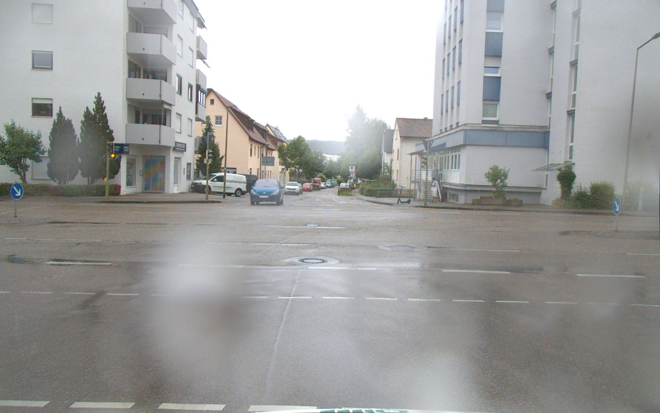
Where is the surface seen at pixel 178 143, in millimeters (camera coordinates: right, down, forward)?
(-11470, -4174, 40566)

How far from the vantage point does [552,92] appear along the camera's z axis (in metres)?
35.9

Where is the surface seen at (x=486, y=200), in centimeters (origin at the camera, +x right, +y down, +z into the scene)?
(923, -15, 3398)

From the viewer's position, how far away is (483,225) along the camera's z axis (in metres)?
22.1

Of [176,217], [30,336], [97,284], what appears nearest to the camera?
[30,336]

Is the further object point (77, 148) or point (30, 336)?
point (77, 148)

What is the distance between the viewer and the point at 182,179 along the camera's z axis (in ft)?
143

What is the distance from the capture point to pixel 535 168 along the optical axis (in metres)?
37.3

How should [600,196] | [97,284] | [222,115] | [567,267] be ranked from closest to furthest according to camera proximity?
[97,284], [567,267], [600,196], [222,115]

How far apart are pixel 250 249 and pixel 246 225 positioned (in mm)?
5608

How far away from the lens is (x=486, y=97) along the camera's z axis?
37117 mm

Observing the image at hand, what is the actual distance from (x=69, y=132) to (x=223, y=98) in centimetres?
3878

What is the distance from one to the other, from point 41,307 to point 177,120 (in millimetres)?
34583

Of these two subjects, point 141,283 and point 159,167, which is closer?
point 141,283

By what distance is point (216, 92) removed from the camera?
214ft

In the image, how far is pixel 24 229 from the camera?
18457 mm

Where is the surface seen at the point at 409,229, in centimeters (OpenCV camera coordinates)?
(263, 89, 1985)

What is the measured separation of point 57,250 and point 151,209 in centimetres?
1238

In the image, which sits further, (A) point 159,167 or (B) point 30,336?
(A) point 159,167

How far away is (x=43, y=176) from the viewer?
34788 mm

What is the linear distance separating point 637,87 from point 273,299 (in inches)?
1193

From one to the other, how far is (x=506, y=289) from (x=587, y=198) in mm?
22963

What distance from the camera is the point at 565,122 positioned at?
111ft
